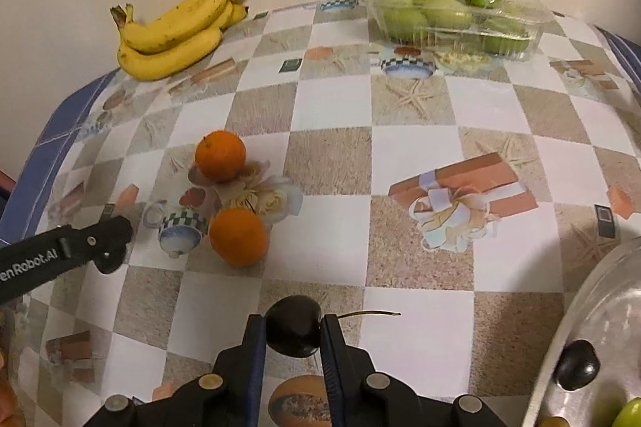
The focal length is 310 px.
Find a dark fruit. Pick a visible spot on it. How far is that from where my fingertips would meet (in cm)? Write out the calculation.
Where the fingertips would meet: pixel (291, 329), depth ≈ 12.9 cm
Dark fruit: pixel (294, 317), depth ≈ 12.5 cm
Ahead = object depth - fingertip depth = 12.5 - 12.9 = -0.4 cm
Right of the fingertips ≈ 0.1 cm
Down from the fingertips ≈ -0.7 cm
Straight-line distance = √(ahead² + right² + down²) = √((-0.4)² + 0.1² + (-0.7)²) = 0.8 cm
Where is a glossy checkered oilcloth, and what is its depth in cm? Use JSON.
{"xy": [308, 94], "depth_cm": 25.0}
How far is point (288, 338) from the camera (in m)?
0.123
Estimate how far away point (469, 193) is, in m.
0.175
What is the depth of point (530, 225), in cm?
15.4
